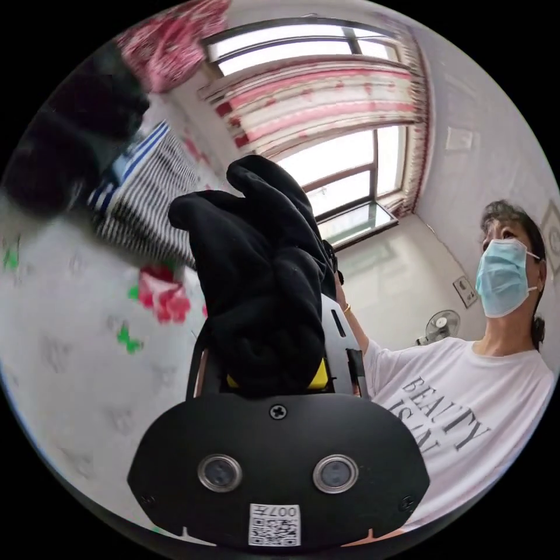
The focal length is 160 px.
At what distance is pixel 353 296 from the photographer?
207.0cm

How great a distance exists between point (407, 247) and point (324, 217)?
1.348 meters

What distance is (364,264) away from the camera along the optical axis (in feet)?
7.054

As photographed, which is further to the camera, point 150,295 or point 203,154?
point 203,154

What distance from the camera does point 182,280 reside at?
392 millimetres

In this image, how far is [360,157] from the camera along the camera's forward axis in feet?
5.133

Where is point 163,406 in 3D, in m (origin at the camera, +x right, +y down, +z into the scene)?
(-0.205, 0.211, 0.186)

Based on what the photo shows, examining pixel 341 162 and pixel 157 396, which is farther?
pixel 341 162

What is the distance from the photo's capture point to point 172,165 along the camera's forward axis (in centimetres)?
39.0

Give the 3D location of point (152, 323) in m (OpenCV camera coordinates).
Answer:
(-0.254, 0.077, 0.255)

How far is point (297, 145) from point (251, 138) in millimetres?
412

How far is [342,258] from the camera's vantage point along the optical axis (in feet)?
7.560

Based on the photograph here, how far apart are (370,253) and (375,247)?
147 mm

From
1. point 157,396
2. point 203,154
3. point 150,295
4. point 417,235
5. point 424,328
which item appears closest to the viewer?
point 157,396

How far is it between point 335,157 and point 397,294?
6.257 feet

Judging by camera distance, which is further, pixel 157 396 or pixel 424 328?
pixel 424 328

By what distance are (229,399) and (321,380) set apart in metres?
0.038

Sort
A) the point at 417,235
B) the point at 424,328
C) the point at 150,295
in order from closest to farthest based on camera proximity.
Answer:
the point at 150,295
the point at 424,328
the point at 417,235

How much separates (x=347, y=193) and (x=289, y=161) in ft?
3.275

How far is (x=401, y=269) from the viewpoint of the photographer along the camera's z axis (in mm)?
1932

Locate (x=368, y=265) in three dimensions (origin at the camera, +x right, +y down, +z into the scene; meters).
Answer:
(1.219, -0.264, 2.125)

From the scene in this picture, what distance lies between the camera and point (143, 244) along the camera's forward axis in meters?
0.284

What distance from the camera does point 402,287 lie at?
6.054 ft
